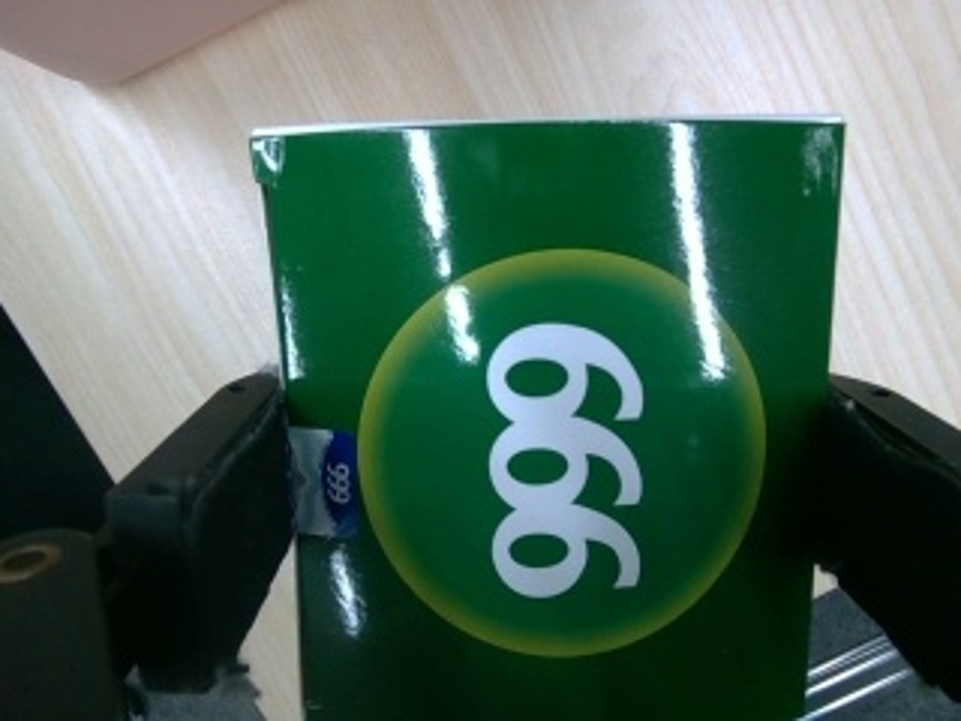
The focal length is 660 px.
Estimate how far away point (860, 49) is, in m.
0.241
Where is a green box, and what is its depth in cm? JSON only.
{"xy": [554, 280], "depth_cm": 7.9}
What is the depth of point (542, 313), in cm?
8.0
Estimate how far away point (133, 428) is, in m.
0.246
